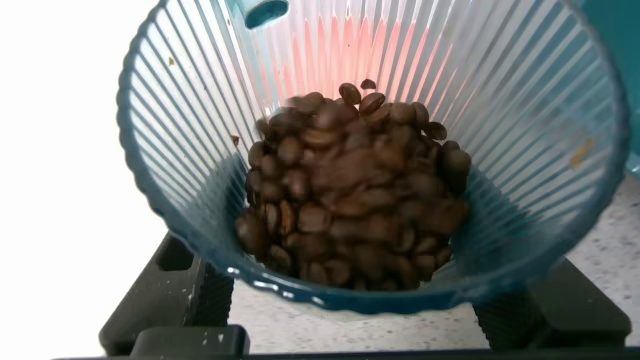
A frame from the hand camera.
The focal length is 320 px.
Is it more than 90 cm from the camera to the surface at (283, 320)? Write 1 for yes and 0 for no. 0
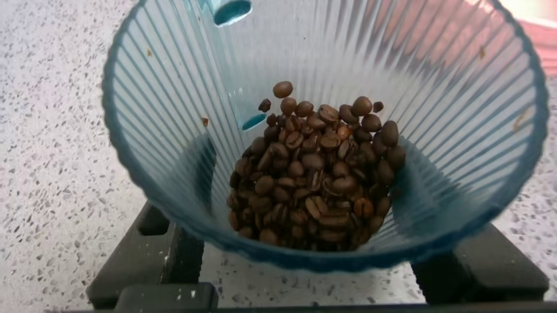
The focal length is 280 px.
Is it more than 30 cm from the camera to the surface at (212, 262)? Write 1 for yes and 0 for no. 0
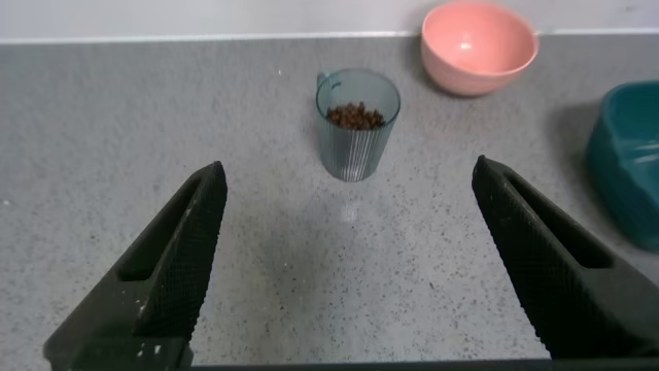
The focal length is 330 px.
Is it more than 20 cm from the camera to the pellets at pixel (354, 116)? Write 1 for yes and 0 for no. 1
